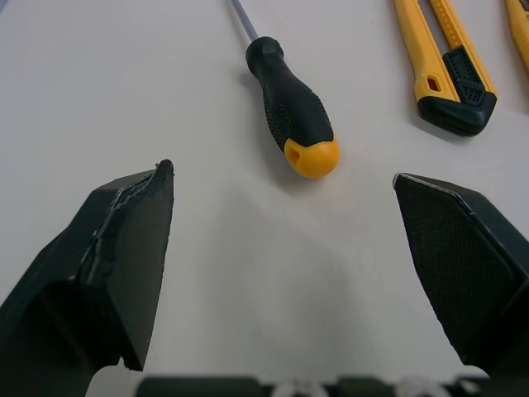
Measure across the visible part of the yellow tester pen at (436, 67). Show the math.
Physical size ≈ 3.6 cm
Edge pixels: (414, 72), (478, 58)
Size in the image = √((478 − 414)² + (72 − 58)²) = 66 px
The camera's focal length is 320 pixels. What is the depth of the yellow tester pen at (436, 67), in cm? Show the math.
Distance = focal length × physical size ÷ size in the image = 320 × 3.6 ÷ 66 = 17.5 cm
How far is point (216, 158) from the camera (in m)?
0.15
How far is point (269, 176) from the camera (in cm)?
14.4
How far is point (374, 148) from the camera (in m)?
0.14
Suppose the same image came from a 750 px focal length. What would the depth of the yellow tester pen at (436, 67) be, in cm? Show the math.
Distance = focal length × physical size ÷ size in the image = 750 × 3.6 ÷ 66 = 40.9 cm
